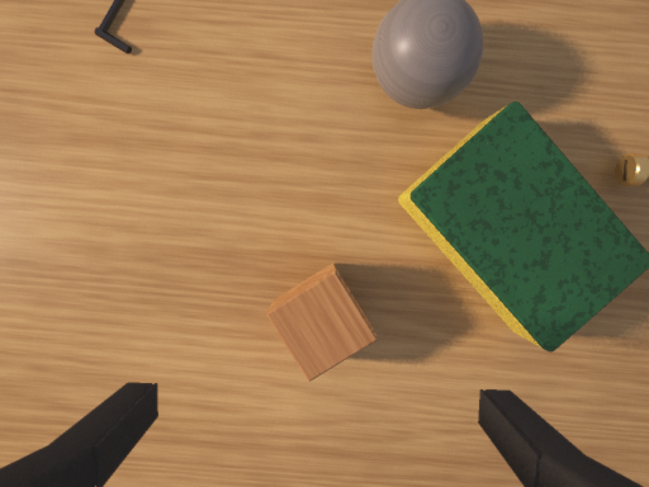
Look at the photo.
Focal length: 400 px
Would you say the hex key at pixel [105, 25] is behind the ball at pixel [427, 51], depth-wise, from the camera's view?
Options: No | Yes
Yes
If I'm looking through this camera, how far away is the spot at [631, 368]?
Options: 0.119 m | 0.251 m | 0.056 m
0.251 m
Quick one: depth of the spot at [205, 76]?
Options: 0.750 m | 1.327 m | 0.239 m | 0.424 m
0.239 m
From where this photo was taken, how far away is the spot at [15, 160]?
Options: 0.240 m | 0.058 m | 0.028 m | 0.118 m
0.240 m
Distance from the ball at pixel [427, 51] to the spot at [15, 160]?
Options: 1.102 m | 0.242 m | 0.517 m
0.242 m
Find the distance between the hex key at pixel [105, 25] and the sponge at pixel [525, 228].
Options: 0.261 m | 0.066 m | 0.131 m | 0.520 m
0.261 m
